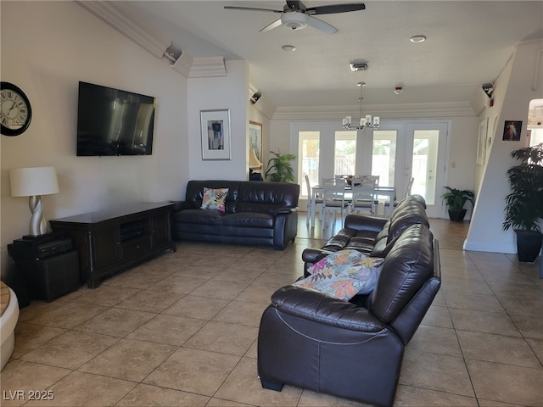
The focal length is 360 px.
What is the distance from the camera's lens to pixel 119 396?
1984mm

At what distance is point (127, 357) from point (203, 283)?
4.61 feet

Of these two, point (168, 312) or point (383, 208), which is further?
point (383, 208)

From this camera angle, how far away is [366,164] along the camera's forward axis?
8242 millimetres

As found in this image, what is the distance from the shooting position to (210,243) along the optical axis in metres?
5.43

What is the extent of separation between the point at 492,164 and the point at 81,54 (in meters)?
5.38

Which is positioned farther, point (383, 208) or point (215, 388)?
point (383, 208)

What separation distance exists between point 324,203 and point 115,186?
3448mm

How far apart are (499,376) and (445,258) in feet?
9.10

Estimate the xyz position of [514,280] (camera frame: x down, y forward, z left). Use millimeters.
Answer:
(850, 3938, -2692)

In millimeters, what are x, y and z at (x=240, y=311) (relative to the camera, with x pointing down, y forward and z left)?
(934, 3068, 267)

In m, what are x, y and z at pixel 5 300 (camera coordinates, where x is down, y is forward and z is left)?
(0.63, 2.32, 1.73)

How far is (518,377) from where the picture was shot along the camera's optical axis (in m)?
2.18

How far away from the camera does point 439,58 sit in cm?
521

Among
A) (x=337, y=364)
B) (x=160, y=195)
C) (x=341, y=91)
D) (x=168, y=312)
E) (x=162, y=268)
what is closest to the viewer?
(x=337, y=364)

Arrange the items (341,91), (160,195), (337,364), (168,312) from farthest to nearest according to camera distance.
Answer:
(341,91), (160,195), (168,312), (337,364)

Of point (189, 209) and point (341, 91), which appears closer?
point (189, 209)

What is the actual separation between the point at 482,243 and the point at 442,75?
9.75 feet

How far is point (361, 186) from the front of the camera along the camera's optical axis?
6254 mm

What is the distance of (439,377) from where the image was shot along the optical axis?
2168mm

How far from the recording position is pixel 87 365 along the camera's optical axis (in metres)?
2.28

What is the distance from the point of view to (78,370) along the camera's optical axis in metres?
2.22

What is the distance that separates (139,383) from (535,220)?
197 inches
